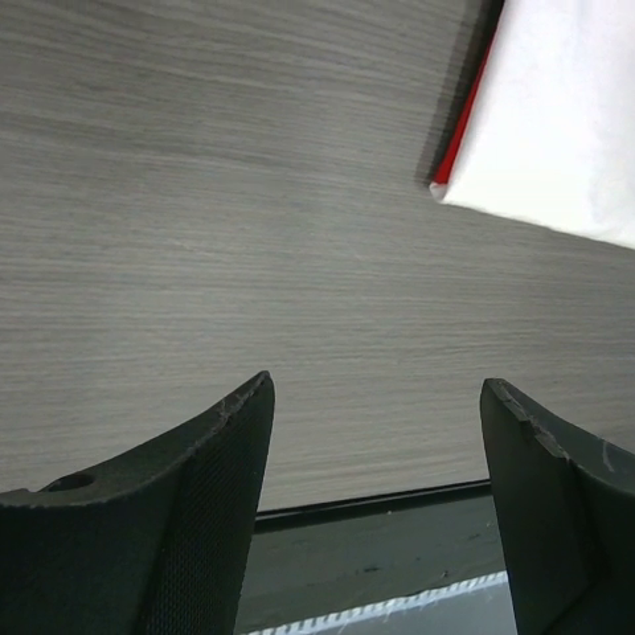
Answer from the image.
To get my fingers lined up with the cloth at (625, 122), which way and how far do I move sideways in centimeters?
14.1cm right
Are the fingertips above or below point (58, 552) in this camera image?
above
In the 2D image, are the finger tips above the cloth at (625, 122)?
no
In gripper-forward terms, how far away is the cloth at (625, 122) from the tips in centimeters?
20.0cm
